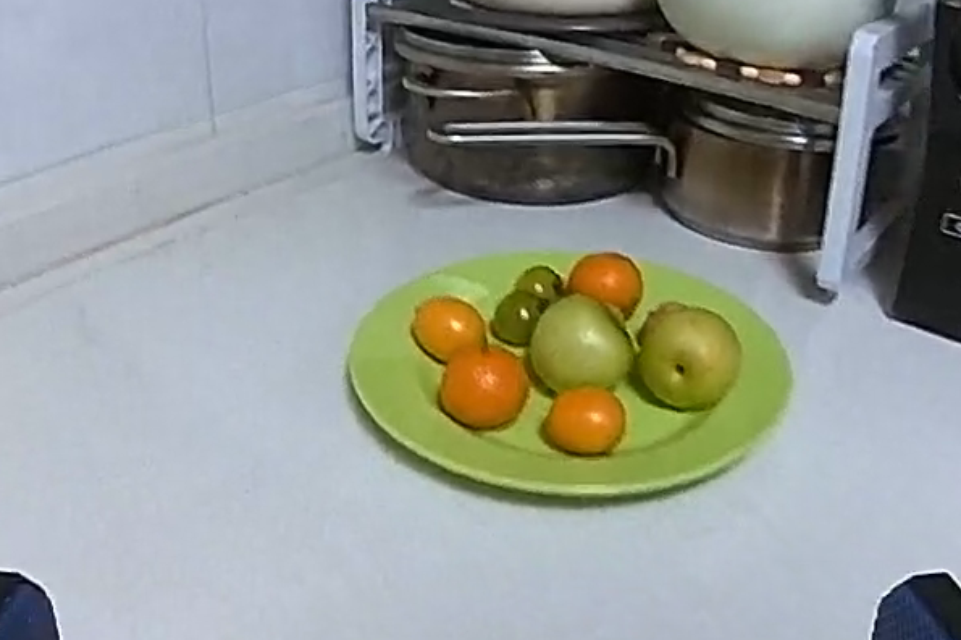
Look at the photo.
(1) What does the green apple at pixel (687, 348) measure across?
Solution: 5.0 centimetres
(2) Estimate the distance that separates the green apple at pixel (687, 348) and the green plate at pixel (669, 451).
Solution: 5.3 centimetres
